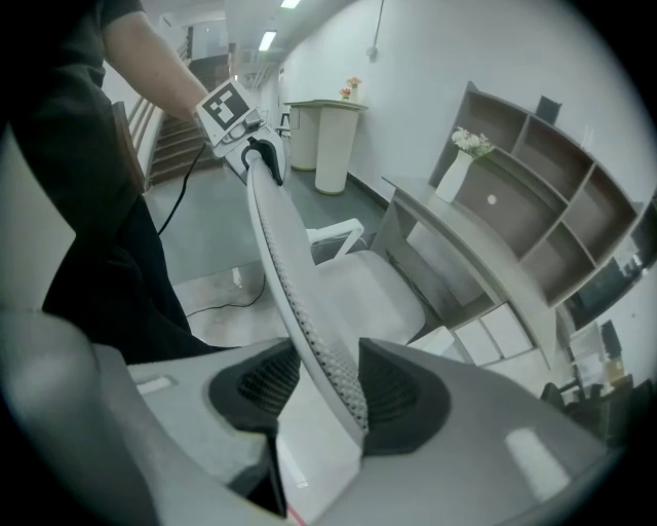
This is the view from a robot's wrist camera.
larger camera distance pixel column 193, row 191 or pixel column 218, row 164 ... pixel column 218, row 164
distance from camera to pixel column 214, row 186 (centimetres) ... 135
nearer to lens (pixel column 396, row 189 / pixel column 193, row 227) ... pixel column 396, row 189
depth of pixel column 420, row 171 (centimetres) ... 89
depth of pixel column 363, row 216 (centimetres) ... 121
straight-line distance pixel column 420, row 171 to pixel column 218, row 164 (centimetres) ... 247
